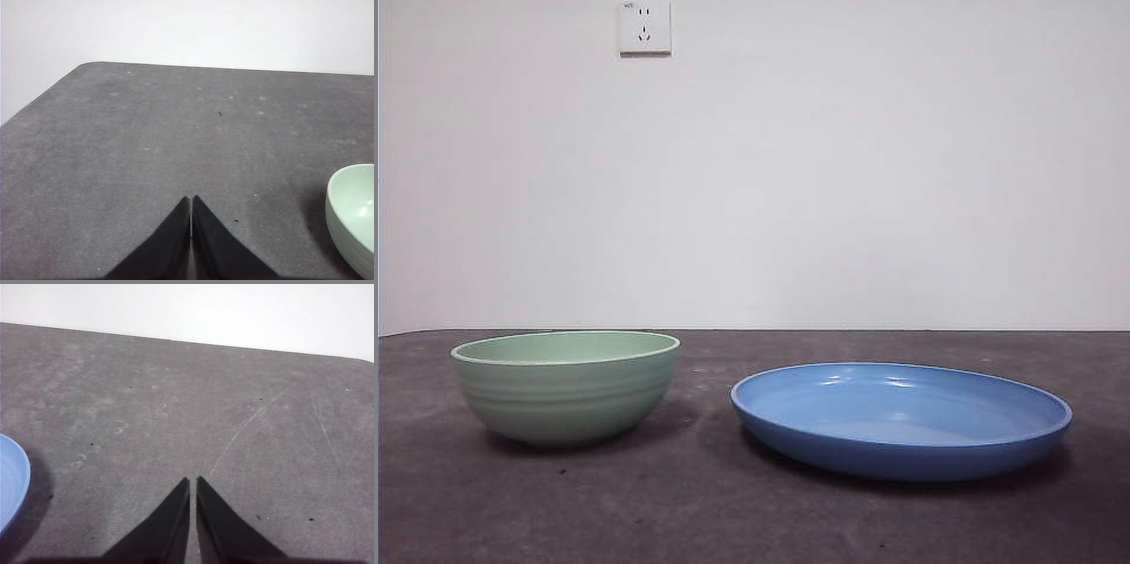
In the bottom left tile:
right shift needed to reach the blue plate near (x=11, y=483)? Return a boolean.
false
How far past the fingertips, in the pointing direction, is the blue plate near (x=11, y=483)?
approximately 109mm
